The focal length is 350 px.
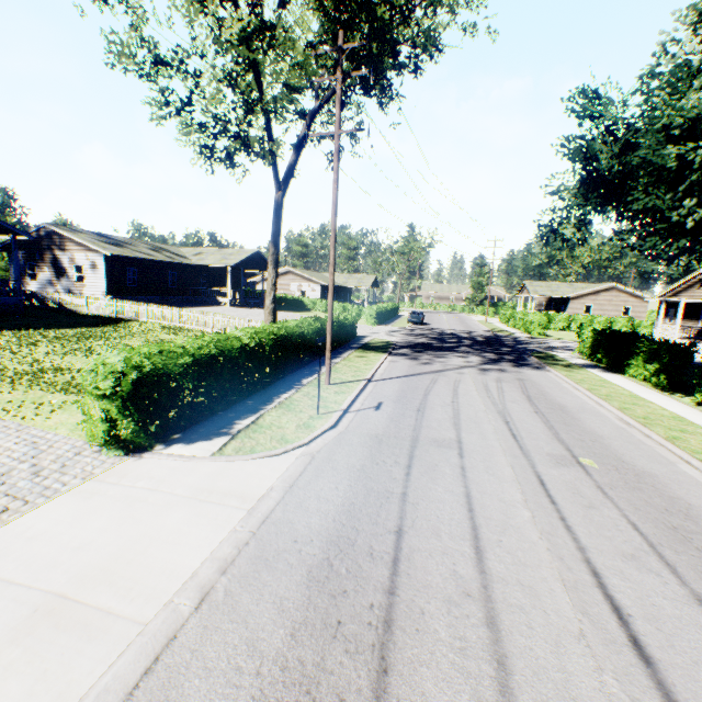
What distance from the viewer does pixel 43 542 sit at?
193 inches

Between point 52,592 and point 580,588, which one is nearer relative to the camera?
point 52,592

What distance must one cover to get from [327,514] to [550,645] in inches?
130

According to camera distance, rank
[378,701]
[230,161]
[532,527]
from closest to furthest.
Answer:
[378,701] < [532,527] < [230,161]

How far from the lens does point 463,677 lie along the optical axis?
11.4ft

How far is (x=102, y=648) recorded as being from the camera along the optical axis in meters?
3.55

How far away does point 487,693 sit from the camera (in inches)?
131

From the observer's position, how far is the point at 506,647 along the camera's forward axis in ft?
12.4

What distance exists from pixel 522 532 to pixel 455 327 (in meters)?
38.4

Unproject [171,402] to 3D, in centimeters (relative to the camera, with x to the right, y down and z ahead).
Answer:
(-422, 120, 826)

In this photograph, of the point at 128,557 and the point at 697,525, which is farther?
the point at 697,525

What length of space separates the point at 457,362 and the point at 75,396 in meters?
17.2

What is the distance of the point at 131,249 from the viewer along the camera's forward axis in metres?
31.5

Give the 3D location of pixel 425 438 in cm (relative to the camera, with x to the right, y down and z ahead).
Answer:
(195, 230, 925)

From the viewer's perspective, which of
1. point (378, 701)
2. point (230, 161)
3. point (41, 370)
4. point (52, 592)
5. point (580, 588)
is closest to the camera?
point (378, 701)

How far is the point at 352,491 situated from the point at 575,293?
57481 mm

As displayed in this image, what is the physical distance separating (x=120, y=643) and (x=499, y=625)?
411 cm

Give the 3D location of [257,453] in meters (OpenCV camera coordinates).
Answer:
(-2.06, 2.25, 7.70)

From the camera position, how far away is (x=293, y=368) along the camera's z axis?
16.6 m

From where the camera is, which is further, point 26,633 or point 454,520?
point 454,520

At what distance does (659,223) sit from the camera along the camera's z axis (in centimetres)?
1155

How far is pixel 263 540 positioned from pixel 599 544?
5173 mm

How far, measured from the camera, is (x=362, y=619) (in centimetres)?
402
